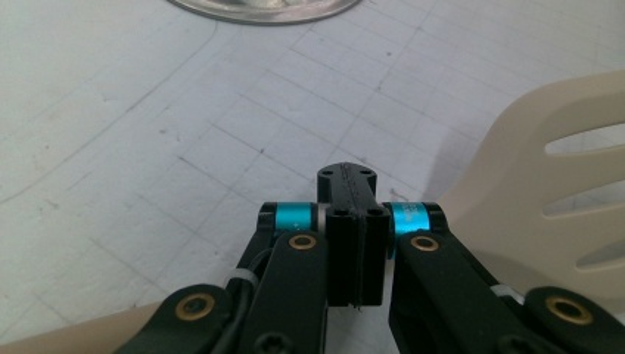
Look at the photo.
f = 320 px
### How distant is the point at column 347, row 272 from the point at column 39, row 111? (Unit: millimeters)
~136 mm

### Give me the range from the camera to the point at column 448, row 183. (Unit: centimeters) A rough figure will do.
~13 cm

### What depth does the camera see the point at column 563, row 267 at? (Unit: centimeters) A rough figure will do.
~9 cm

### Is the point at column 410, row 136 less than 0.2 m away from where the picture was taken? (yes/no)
yes

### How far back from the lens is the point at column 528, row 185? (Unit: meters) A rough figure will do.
~0.09 m

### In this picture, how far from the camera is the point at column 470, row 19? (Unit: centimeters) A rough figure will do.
~19 cm

